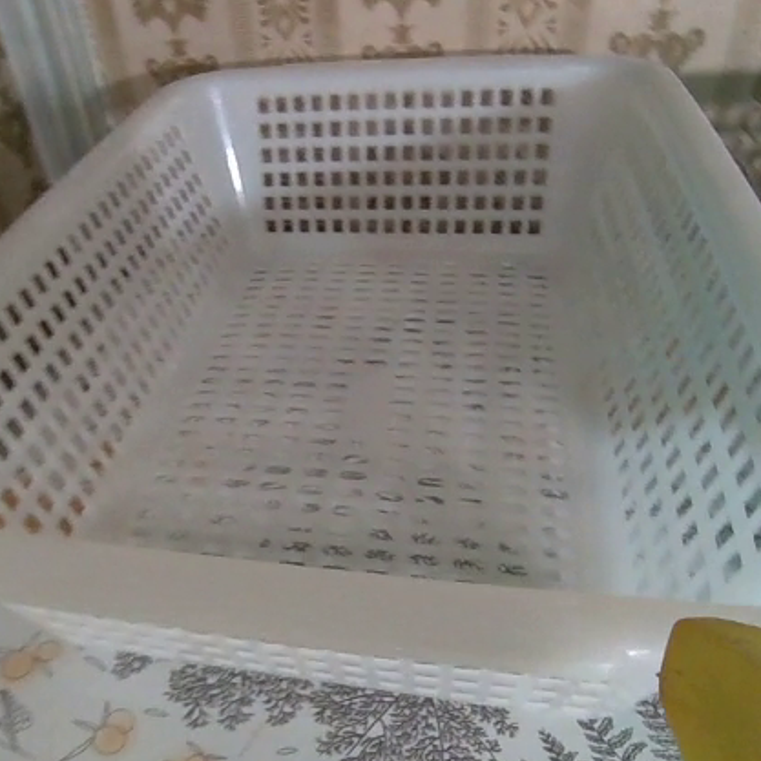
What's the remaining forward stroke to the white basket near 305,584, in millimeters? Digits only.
41

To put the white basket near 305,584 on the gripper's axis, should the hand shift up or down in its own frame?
down

